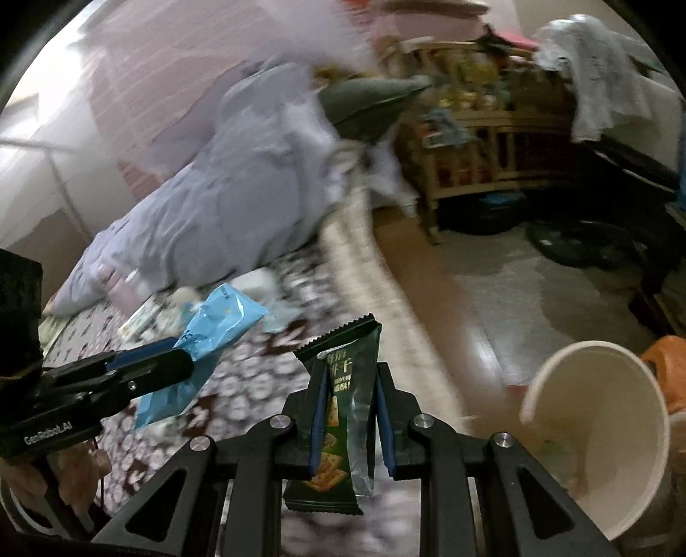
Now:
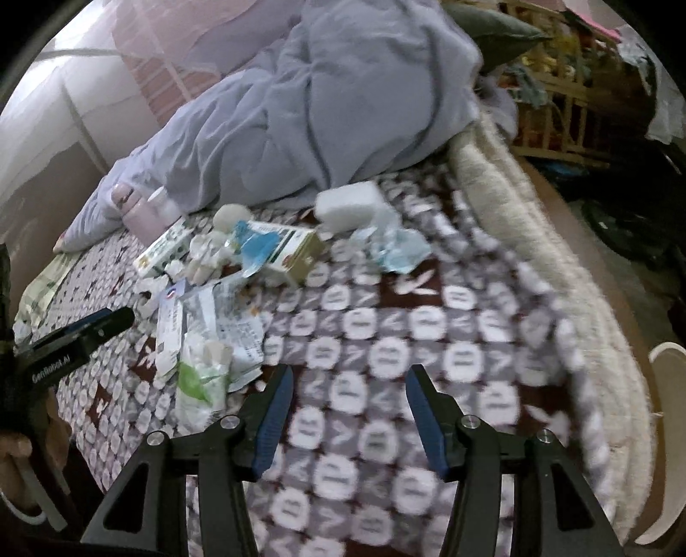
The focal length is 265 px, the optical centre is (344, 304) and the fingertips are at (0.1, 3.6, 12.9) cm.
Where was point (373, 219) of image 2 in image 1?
[262, 296]
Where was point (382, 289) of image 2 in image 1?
[267, 344]
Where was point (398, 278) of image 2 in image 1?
[279, 335]
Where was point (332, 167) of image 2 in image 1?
[243, 257]
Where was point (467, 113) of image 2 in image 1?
[326, 198]
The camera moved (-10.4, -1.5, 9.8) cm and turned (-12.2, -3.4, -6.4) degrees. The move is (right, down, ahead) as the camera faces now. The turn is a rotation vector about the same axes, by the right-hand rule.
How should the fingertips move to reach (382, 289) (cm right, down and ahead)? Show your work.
Match in image 1: (267, 344)
Lens distortion: small
Without the rotation = (267, 344) rotated by (12.2, 3.4, 6.4) degrees = (283, 279)
Parallax in x = 283 - 382 = -99 px
Pixels from centre = 283 - 344 = -61 px
Depth = (focal length * move right - pixels from centre * move ahead) / parallax = (265 * (-10.4) - (-61) * 9.8) / (-99) = (-2756 - (-597.8)) / (-99) = -2158.2 / (-99) = 21.8 cm
Right of the camera = (x - centre x) * depth / focal length = (382 - 344) * 21.8 / 265 = 3.1 cm
Down from the camera = (y - centre y) * depth / focal length = (289 - 304) * 21.8 / 265 = -1.2 cm
From the fingertips = (right, down, depth) - fingertips = (3.1, -1.2, 21.8) - (0.1, 3.6, 12.9) = (3.0, -4.8, 8.9) cm
Would the fingertips close on that exact spot? no
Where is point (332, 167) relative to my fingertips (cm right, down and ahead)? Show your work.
Match in image 1: (243, 257)
Lens distortion: too large to triangulate
Depth by eye ~ 25.7 cm
Right of the camera ~ -1.4 cm
Down from the camera ~ -14.7 cm
From the fingertips = (right, down, depth) - fingertips = (-1.4, -14.7, 25.7) - (0.1, 3.6, 12.9) = (-1.5, -18.3, 12.8) cm
Would the fingertips close on that exact spot? no
